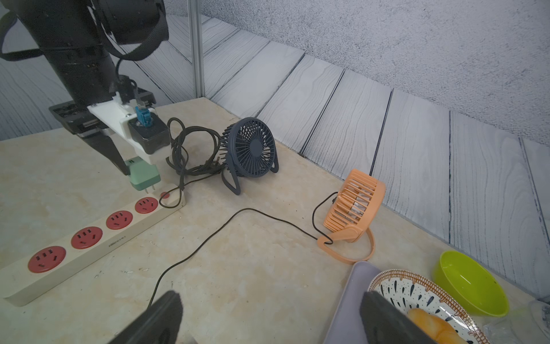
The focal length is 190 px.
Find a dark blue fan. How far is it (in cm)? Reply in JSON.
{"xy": [247, 138], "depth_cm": 41.9}
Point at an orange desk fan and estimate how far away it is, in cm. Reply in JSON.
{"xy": [354, 209], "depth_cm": 33.3}
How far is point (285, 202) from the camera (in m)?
0.458
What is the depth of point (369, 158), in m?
0.518
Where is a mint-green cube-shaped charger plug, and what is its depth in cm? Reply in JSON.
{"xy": [144, 176], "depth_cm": 31.8}
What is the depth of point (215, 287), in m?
0.307
